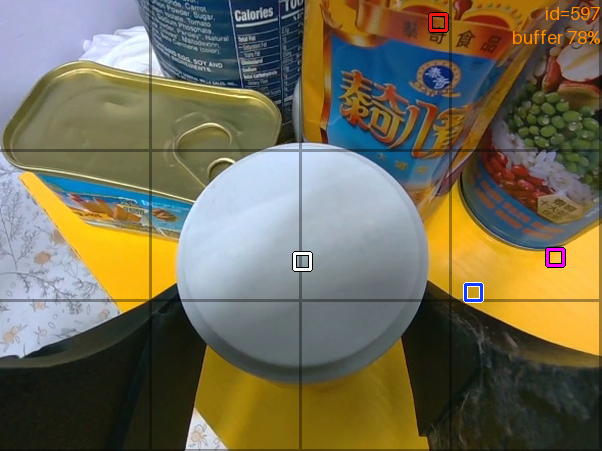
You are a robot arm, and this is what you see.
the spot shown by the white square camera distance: 9.8 cm
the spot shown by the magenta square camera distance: 18.2 cm
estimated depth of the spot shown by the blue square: 17.5 cm
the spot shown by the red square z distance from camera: 7.6 cm
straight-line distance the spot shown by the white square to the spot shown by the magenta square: 14.5 cm
